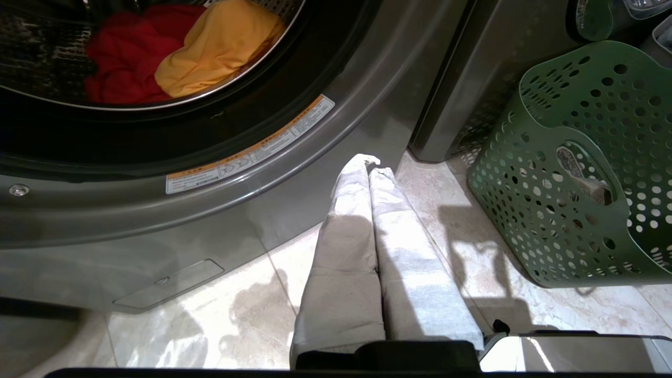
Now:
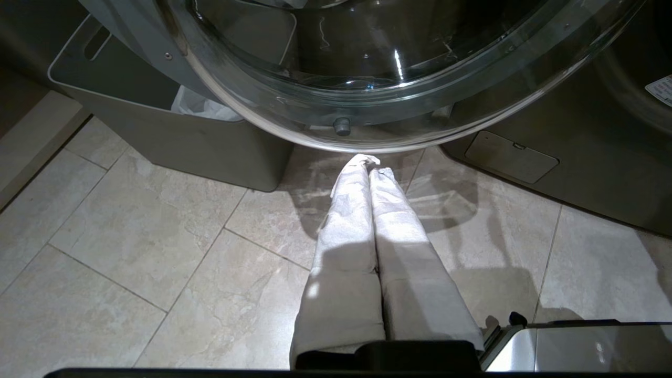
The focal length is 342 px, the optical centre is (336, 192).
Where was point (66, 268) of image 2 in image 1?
out of view
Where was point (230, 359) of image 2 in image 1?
out of view
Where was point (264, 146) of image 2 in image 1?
hidden
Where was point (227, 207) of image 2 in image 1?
hidden
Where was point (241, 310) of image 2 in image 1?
[148, 337]
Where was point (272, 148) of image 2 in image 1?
hidden
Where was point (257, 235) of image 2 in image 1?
hidden
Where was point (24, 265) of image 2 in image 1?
out of view
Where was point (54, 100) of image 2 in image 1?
out of view
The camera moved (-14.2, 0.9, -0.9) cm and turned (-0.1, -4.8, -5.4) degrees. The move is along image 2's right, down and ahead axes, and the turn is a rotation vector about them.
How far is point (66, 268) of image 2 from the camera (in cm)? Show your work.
In image 1: out of view, so can't triangulate
Depth by eye ≈ 75.9 cm
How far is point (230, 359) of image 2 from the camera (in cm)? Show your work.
In image 1: out of view, so can't triangulate
Depth by eye ≈ 66.3 cm
